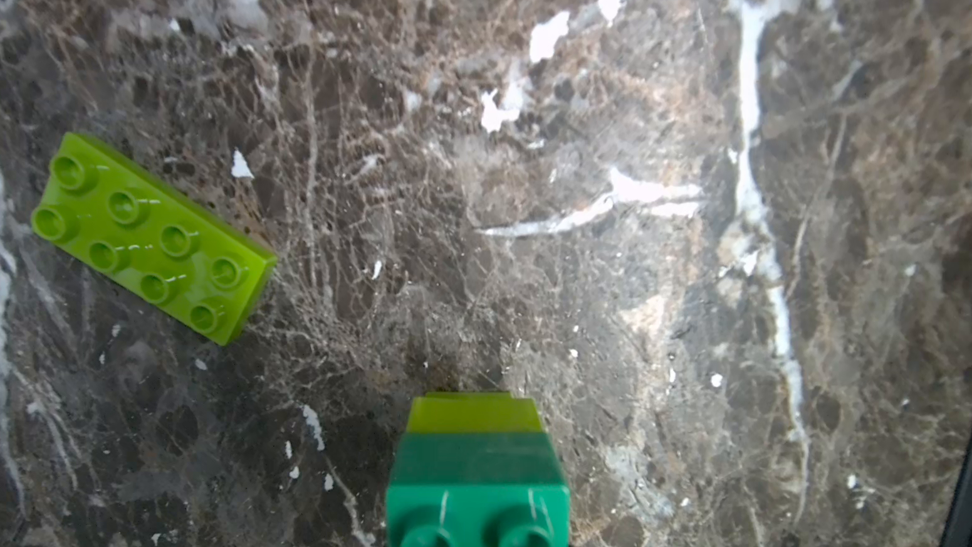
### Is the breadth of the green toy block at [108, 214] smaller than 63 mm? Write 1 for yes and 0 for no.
1

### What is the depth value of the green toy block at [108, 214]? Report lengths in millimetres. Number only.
126

